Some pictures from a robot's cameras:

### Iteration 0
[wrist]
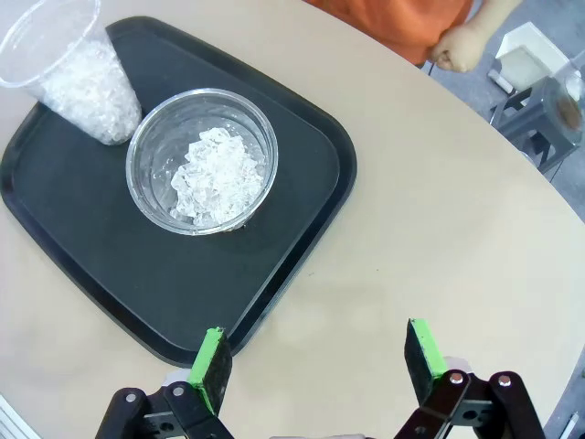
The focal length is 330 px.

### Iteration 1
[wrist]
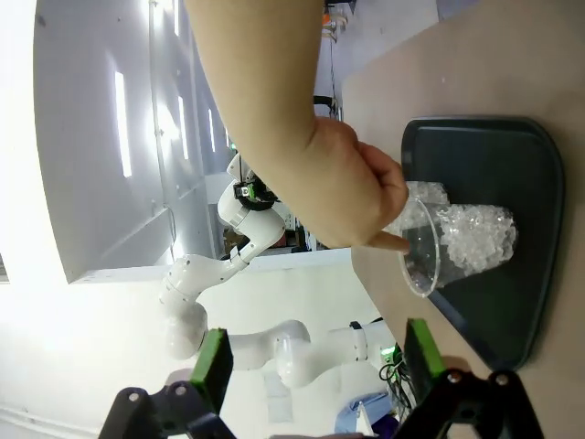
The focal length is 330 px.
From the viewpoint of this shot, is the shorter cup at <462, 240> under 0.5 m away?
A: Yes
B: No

A

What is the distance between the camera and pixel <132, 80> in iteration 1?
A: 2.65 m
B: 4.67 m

A

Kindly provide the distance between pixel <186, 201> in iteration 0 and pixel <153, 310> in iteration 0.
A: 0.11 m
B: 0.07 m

A

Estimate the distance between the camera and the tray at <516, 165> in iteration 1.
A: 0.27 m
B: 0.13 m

A

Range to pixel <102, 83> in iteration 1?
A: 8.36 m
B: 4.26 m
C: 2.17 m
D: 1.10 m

C

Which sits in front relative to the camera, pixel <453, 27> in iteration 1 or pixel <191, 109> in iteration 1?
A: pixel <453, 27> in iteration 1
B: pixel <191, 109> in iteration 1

A

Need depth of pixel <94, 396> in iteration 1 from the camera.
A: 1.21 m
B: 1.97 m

A

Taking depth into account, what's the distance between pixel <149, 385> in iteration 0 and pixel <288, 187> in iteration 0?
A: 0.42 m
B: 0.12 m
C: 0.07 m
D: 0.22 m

D

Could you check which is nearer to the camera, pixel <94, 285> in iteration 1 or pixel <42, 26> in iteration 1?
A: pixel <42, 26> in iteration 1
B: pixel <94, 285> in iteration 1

B

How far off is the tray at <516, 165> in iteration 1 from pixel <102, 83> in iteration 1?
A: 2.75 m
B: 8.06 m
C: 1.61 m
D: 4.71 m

A

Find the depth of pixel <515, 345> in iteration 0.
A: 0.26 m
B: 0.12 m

A

